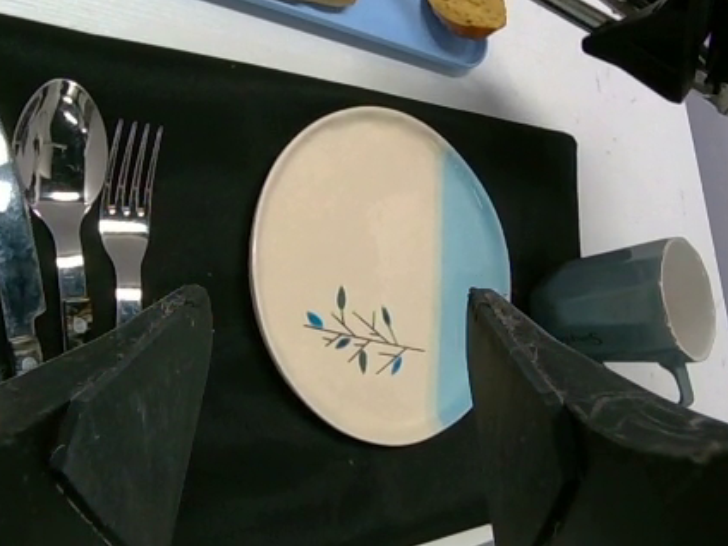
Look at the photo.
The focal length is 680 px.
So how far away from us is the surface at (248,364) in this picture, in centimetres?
about 35.7 centimetres
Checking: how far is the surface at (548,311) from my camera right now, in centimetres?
about 49.9 centimetres
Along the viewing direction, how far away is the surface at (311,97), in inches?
about 16.1 inches
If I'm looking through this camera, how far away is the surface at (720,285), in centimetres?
about 80.3 centimetres
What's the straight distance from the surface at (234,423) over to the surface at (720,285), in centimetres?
about 67.1 centimetres
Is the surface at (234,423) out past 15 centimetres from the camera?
yep
